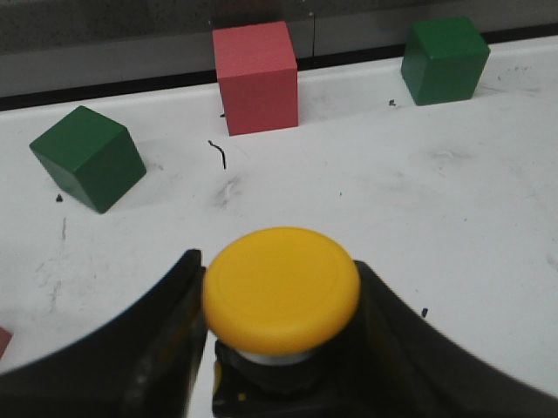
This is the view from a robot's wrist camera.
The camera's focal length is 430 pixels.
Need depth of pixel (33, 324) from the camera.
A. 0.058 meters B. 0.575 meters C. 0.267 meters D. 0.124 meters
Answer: C.
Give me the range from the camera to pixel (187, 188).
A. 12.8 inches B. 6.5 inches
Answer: A.
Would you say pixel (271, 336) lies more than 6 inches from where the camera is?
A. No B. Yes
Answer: A.
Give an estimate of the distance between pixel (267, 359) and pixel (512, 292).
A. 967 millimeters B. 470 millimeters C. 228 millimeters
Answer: C.
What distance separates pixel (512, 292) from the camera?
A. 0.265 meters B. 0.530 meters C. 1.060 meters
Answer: A.
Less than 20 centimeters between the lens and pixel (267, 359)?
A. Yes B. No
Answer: A.
